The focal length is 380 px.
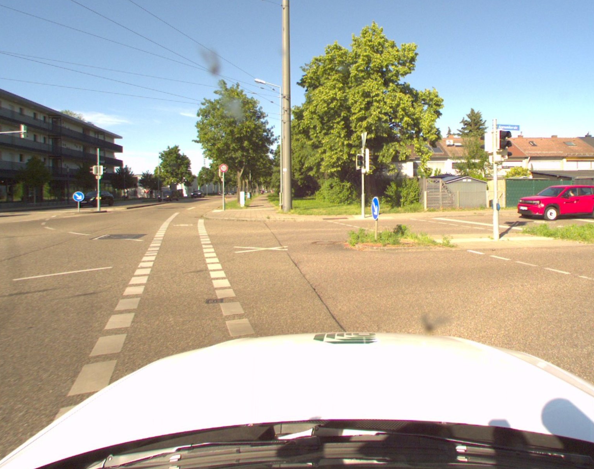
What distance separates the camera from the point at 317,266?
753 centimetres

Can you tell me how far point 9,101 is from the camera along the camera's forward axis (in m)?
47.7

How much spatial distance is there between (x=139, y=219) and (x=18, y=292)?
15489 mm

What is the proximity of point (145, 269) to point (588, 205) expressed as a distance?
1795cm

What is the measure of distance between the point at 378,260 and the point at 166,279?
4.01 metres

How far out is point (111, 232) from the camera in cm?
1417

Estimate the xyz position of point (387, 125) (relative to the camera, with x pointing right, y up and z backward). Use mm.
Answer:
(5003, 5878, -19655)

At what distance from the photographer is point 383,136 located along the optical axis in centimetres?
2091

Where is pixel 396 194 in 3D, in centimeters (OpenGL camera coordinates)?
(604, 234, -2188)

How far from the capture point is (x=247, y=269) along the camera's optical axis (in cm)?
748

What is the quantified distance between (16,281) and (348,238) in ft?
23.5

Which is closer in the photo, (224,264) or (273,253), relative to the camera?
(224,264)

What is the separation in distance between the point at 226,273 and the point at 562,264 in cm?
647

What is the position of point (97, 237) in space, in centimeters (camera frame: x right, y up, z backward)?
(-615, -2, -1275)

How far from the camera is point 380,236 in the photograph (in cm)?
1018

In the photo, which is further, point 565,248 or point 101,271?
point 565,248

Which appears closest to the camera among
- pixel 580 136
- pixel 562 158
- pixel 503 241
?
pixel 503 241

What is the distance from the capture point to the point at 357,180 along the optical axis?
30.8 metres

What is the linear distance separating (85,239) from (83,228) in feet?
13.5

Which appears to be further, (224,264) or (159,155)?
(159,155)

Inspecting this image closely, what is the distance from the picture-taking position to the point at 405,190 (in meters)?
21.6

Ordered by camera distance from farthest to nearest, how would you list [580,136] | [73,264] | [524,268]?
[580,136]
[73,264]
[524,268]

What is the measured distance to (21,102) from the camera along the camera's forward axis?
159 ft
